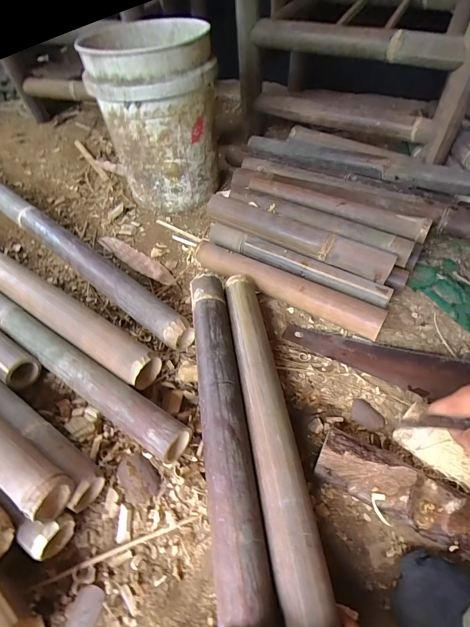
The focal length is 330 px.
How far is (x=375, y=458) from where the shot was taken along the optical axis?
445 mm

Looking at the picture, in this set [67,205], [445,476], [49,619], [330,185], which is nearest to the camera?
[49,619]

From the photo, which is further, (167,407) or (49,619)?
(167,407)

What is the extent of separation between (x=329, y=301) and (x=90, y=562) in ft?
1.748

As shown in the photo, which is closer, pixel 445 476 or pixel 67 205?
pixel 445 476

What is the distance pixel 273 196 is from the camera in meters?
0.759

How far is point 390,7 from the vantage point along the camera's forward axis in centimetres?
103.0

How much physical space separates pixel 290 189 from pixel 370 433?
544 millimetres

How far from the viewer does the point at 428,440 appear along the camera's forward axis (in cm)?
45.4

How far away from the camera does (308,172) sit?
0.908 meters

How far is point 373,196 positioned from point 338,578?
0.775 meters

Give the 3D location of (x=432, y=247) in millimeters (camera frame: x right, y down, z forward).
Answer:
(481, -161, 813)

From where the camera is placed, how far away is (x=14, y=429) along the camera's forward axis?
0.459 meters

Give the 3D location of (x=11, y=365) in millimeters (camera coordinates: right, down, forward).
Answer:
(-364, 84, 542)

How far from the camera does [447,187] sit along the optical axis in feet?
2.672

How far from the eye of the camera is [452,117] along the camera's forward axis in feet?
2.792

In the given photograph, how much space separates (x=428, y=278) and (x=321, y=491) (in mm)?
499

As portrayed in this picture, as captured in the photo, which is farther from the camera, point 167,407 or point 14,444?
point 167,407

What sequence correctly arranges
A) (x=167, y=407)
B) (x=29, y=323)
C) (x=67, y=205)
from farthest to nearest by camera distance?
(x=67, y=205), (x=29, y=323), (x=167, y=407)

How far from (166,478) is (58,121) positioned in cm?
143.9

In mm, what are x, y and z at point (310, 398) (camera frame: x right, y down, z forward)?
(129, 144, 567)

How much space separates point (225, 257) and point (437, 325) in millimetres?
444

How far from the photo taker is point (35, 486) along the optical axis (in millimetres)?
378
